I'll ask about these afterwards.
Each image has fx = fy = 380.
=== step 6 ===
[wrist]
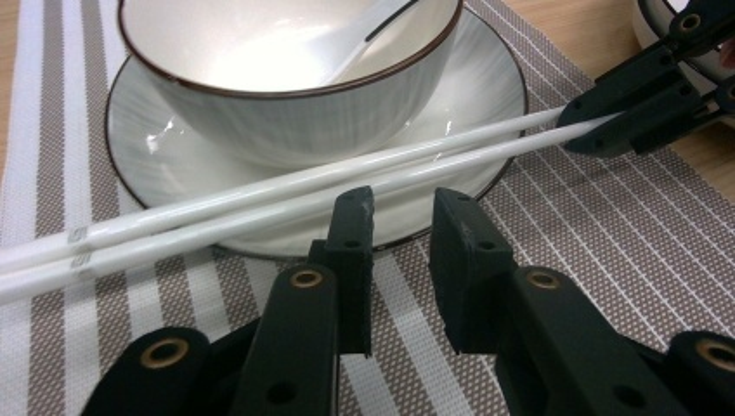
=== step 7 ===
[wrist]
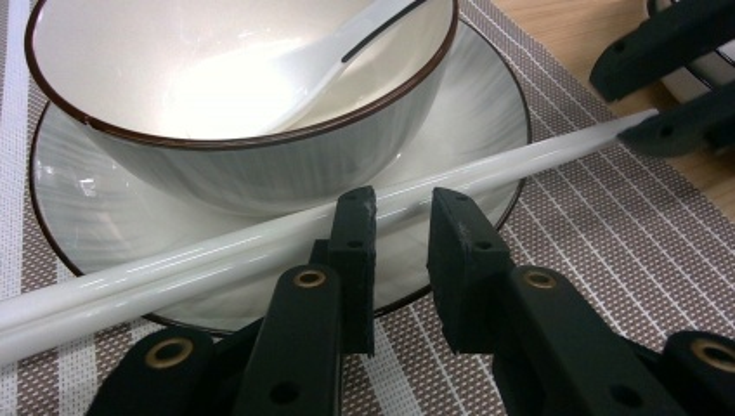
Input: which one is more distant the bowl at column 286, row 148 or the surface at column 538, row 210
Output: The surface at column 538, row 210.
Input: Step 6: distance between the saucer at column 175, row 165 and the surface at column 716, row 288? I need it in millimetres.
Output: About 225 mm.
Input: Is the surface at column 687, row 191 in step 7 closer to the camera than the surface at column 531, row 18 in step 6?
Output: Yep.
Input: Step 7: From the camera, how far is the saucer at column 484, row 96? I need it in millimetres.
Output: About 160 mm.
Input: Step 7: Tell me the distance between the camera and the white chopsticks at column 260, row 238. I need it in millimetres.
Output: About 94 mm.
